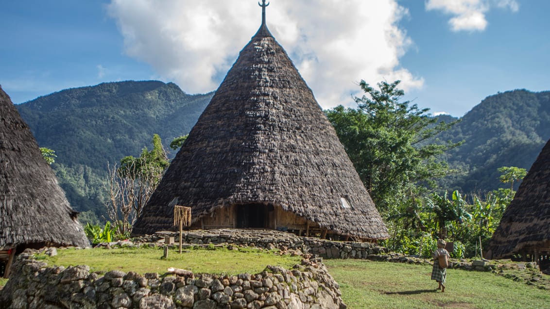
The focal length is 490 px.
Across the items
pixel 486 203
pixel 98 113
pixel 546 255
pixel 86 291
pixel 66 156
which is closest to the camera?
pixel 86 291

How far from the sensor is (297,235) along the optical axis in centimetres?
1483

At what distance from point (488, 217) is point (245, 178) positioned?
10.9 m

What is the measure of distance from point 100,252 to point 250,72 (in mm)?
10002

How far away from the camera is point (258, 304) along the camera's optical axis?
6.25 m

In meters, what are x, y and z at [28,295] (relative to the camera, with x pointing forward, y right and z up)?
(6.86, -3.47, -1.99)

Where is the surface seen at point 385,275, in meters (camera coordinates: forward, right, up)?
(10.48, 2.38, -2.61)

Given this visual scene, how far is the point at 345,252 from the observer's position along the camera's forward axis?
42.7ft

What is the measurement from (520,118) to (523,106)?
2419 millimetres

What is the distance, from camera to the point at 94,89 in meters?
70.0

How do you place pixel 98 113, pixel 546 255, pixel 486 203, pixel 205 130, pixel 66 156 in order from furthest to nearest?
pixel 98 113 → pixel 66 156 → pixel 486 203 → pixel 205 130 → pixel 546 255

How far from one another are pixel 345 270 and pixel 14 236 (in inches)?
297

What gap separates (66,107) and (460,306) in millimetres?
67583

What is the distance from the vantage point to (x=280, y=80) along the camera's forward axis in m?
17.3

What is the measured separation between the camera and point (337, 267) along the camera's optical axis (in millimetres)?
11500

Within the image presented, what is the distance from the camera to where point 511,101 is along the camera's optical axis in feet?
168

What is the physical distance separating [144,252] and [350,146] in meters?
16.1

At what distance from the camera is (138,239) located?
1198cm

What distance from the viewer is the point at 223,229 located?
13539 millimetres

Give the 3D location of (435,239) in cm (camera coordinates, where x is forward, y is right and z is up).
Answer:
(1905, 627, -333)

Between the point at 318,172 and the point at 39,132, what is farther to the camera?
the point at 39,132
